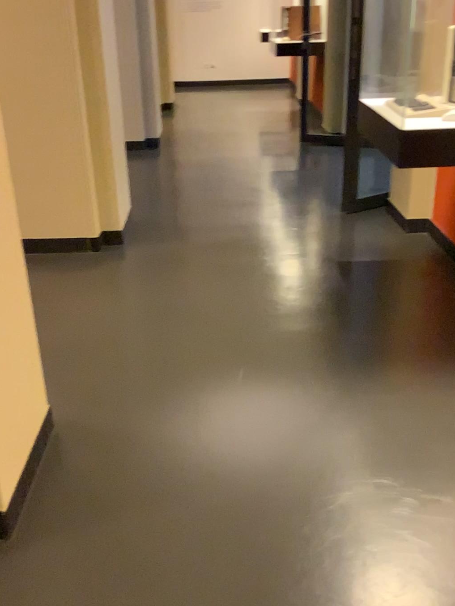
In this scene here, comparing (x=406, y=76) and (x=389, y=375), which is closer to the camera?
(x=389, y=375)

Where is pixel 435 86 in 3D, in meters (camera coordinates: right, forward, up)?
(1.15, 3.96, 1.19)

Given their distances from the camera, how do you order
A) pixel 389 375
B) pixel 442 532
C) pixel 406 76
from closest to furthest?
pixel 442 532 < pixel 389 375 < pixel 406 76

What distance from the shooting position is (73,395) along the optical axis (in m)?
2.73

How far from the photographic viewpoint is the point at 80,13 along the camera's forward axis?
3933 millimetres

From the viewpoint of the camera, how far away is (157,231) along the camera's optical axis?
15.3 ft

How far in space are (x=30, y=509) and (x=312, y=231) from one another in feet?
9.58

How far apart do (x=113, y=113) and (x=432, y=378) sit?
2.62 m

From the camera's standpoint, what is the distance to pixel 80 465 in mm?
2307

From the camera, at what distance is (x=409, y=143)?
9.43 feet

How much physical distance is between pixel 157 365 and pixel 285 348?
554 millimetres

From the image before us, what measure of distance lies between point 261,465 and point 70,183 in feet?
8.26

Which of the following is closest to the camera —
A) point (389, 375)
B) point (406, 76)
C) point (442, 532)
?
point (442, 532)

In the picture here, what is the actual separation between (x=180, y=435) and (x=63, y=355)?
33.1 inches

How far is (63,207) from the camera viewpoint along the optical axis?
427 cm

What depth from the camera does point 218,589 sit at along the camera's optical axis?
1.78m

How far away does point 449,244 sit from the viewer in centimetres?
421

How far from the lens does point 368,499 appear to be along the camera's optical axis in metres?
2.11

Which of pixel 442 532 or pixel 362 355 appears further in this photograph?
pixel 362 355

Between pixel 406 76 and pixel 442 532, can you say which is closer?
pixel 442 532

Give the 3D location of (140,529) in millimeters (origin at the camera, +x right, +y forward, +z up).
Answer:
(-249, 2017, -651)

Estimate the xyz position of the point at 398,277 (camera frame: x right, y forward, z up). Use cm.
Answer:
(91, 378, 13)

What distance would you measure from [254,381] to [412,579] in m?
1.13
